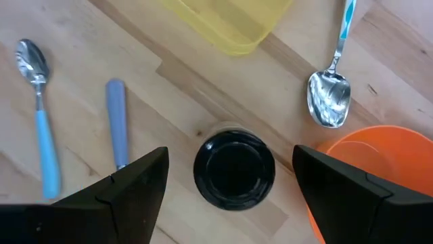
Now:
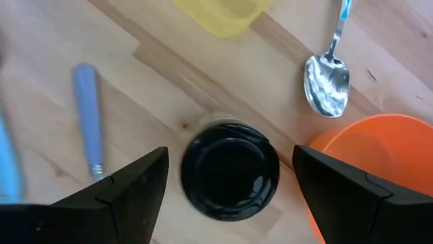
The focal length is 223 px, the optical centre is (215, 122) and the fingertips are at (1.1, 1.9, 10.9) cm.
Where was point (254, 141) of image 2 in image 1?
[254, 145]
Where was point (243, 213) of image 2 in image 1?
[243, 204]
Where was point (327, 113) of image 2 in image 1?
[327, 123]
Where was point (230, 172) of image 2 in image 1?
[233, 170]
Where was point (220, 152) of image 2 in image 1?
[226, 153]
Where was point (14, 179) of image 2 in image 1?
[54, 178]
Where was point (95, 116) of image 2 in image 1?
[123, 123]
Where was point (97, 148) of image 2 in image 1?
[123, 151]
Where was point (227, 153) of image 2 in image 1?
[231, 155]
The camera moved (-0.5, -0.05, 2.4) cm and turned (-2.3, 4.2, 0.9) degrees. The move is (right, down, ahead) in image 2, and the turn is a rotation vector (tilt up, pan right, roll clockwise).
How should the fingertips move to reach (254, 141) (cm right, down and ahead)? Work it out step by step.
Match in image 1: (254, 145)
Lens distortion: small
Without the rotation = (254, 145) rotated by (2.3, -4.2, -0.9) degrees = (238, 135)
Parallax in x = 238 - 254 = -16 px
Pixels from centre = 238 - 215 = 23 px
Depth = (focal length × move right - pixels from centre × move ahead) / parallax = (223 × (-0.5) - 23 × 2.4) / (-16) = (-111.5 - 55.2) / (-16) = -166.7 / (-16) = 10.4 cm
Right of the camera = (x - centre x) × depth / focal length = (254 - 215) × 10.4 / 223 = 1.8 cm
Down from the camera = (y - centre y) × depth / focal length = (141 - 122) × 10.4 / 223 = 0.9 cm
From the fingertips = (right, down, depth) - fingertips = (1.8, 0.9, 10.4) - (1.1, 1.9, 10.9) = (0.7, -1.0, -0.5) cm
Between the fingers? maybe
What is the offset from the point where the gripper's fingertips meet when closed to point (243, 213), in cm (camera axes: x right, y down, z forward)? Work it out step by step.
Match in image 1: (243, 204)
Lens distortion: small
Without the rotation = (243, 204) rotated by (2.3, -4.2, -0.9) degrees = (227, 193)
Parallax in y = 193 - 213 = -20 px
Pixels from centre = 193 - 122 = 71 px
Depth = (focal length × move down - pixels from centre × move ahead) / parallax = (223 × (-0.05) - 71 × 2.4) / (-20) = (-11.15 - 170.4) / (-20) = -181.55 / (-20) = 9.1 cm
Right of the camera = (x - centre x) × depth / focal length = (243 - 215) × 9.1 / 223 = 1.1 cm
Down from the camera = (y - centre y) × depth / focal length = (213 - 122) × 9.1 / 223 = 3.7 cm
From the fingertips = (right, down, depth) - fingertips = (1.1, 3.7, 9.1) - (1.1, 1.9, 10.9) = (0.0, 1.8, -1.8) cm
Between the fingers? maybe
